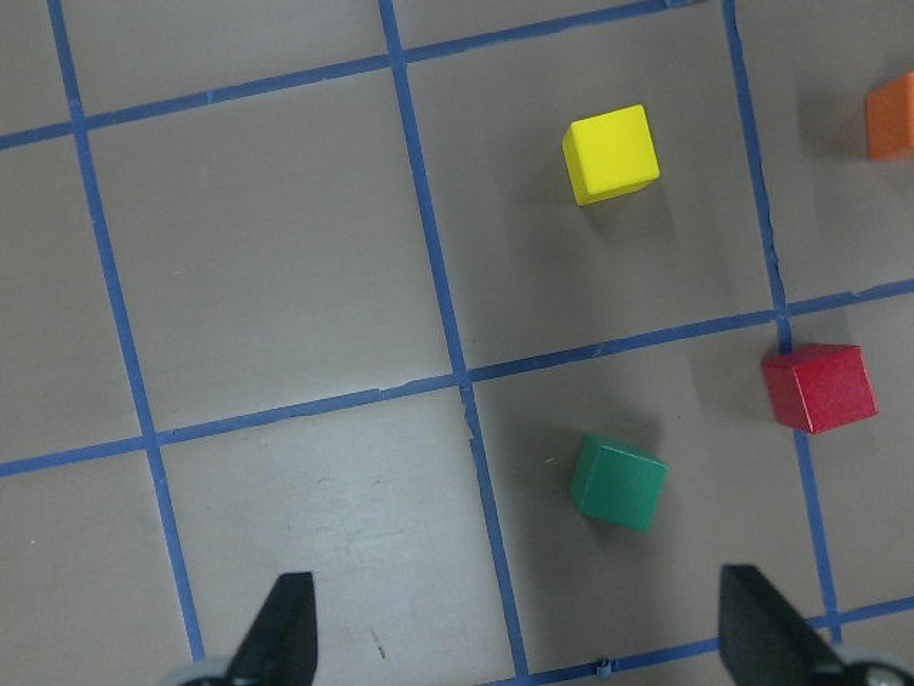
Planning a pinch grasp on the green cube at (617, 485): how wide is it? Give it in cm.
The green cube at (617, 485) has a width of 5.8 cm.
Planning a pinch grasp on the yellow cube at (610, 157): how wide is it? Give it in cm.
The yellow cube at (610, 157) has a width of 5.8 cm.
